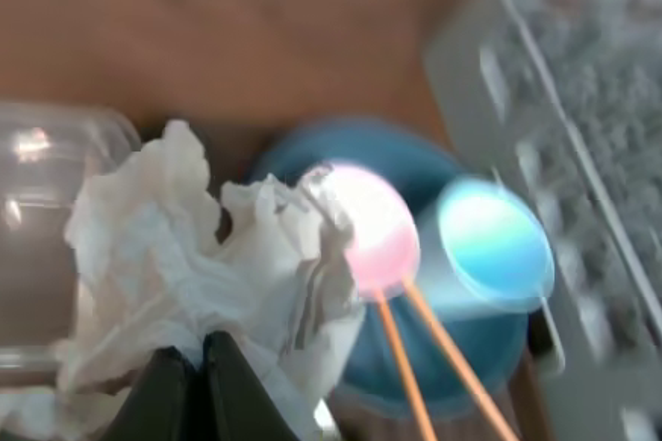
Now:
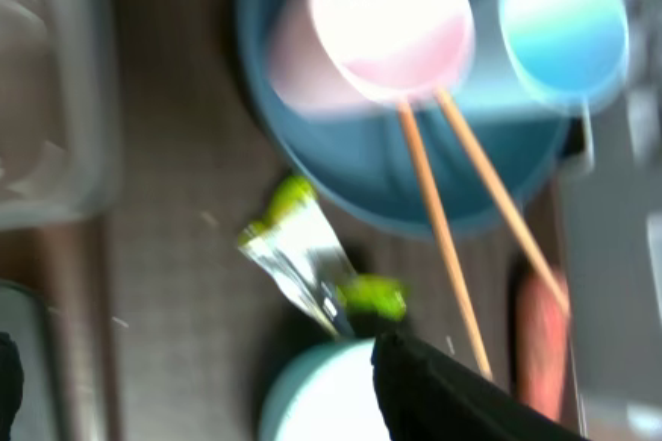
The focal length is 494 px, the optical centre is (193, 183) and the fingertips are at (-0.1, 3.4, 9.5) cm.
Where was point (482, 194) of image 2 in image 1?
[456, 380]
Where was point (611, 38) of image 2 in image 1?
[534, 251]
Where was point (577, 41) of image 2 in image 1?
[508, 253]
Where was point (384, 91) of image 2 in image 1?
[363, 283]
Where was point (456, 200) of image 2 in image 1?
[434, 383]
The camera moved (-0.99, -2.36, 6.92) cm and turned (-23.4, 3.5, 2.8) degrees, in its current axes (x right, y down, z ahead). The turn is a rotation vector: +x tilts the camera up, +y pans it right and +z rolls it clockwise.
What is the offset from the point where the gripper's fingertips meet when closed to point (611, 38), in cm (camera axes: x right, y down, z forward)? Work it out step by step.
Same point in image 1: (534, 251)
Lens distortion: small
With the camera's turn undone = (534, 251) rotated by (23.4, -3.5, -2.8) degrees = (500, 30)
Parallax in x = 500 - 611 = -111 px
Pixels from centre = 500 - 193 = 307 px
Depth = (focal length * move right - pixels from centre * move ahead) / parallax = (494 * (-0.99) - 307 * 6.92) / (-111) = (-489.06 - 2124.44) / (-111) = -2613.5 / (-111) = 23.5 cm
Right of the camera ~ 20.2 cm
Down from the camera ~ -7.0 cm
Offset = (right, down, depth) - fingertips = (20.2, -7.0, 23.5) - (-0.1, 3.4, 9.5) = (20.3, -10.4, 14.0) cm
Would the fingertips close on that exact spot? no
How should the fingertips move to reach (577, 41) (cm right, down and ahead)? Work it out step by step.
Same point in image 1: (508, 253)
Lens distortion: small
With the camera's turn undone = (508, 253) rotated by (23.4, -3.5, -2.8) degrees = (474, 34)
Parallax in x = 474 - 577 = -103 px
Pixels from centre = 474 - 193 = 281 px
Depth = (focal length * move right - pixels from centre * move ahead) / parallax = (494 * (-0.99) - 281 * 6.92) / (-103) = (-489.06 - 1944.52) / (-103) = -2433.58 / (-103) = 23.6 cm
Right of the camera ~ 18.6 cm
Down from the camera ~ -6.9 cm
Offset = (right, down, depth) - fingertips = (18.6, -6.9, 23.6) - (-0.1, 3.4, 9.5) = (18.7, -10.3, 14.1) cm
Would the fingertips close on that exact spot? no
